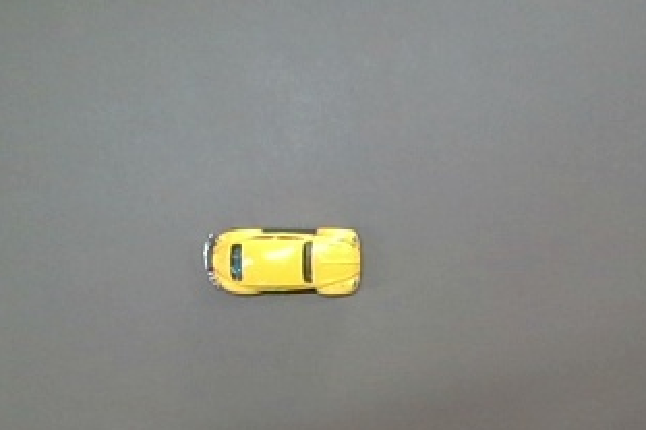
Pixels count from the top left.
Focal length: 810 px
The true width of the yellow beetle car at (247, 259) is 0.04m.
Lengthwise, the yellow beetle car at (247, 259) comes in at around 0.12m.
